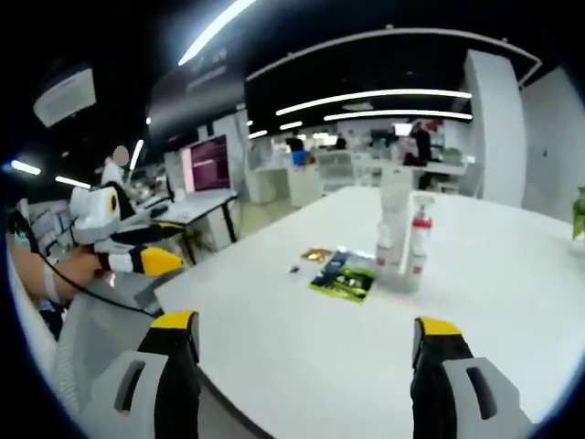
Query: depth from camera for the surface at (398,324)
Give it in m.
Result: About 0.252 metres
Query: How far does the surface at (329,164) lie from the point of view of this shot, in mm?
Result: About 2018 millimetres
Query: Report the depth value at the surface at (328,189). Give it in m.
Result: About 2.160 metres
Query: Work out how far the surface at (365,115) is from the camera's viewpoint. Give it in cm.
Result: About 442.3 centimetres
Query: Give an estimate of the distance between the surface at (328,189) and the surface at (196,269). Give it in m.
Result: About 1.864 metres
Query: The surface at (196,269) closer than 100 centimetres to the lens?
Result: Yes
